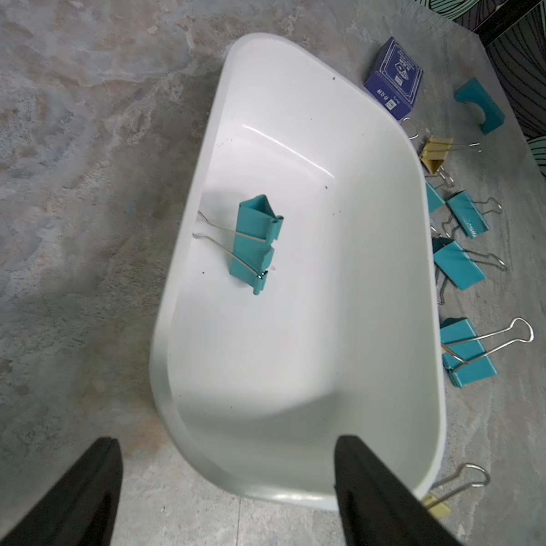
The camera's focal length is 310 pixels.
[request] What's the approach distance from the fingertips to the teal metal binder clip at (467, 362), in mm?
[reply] The teal metal binder clip at (467, 362) is 147 mm ahead.
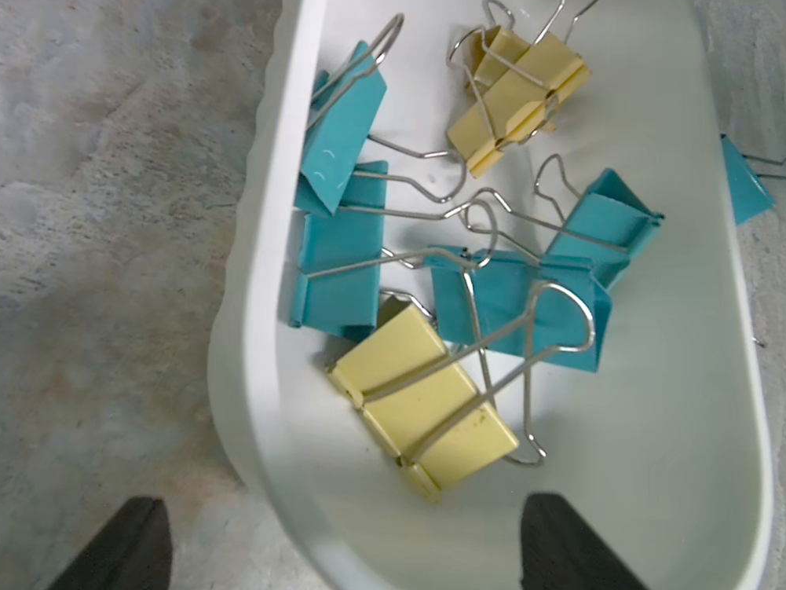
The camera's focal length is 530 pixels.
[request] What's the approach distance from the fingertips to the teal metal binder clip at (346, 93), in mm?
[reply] The teal metal binder clip at (346, 93) is 100 mm ahead.
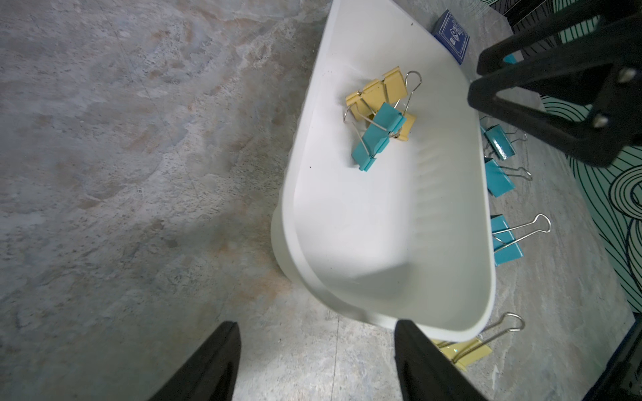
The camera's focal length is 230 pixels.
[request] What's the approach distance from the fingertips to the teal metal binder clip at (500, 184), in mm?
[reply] The teal metal binder clip at (500, 184) is 231 mm ahead.
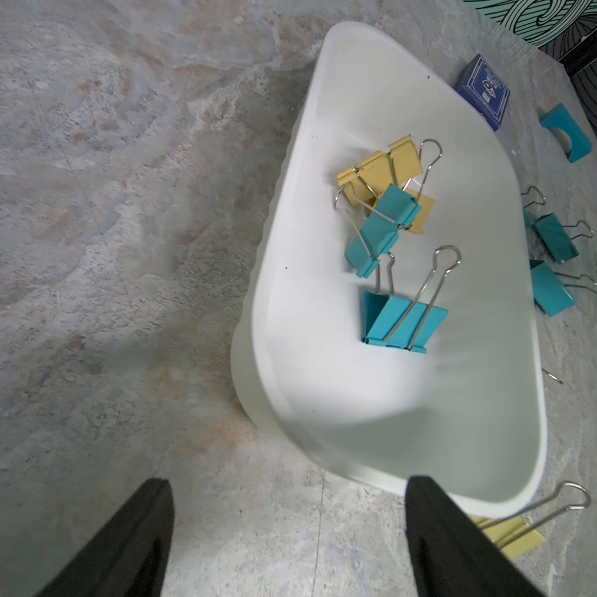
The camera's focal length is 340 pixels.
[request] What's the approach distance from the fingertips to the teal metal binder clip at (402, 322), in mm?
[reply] The teal metal binder clip at (402, 322) is 121 mm ahead.
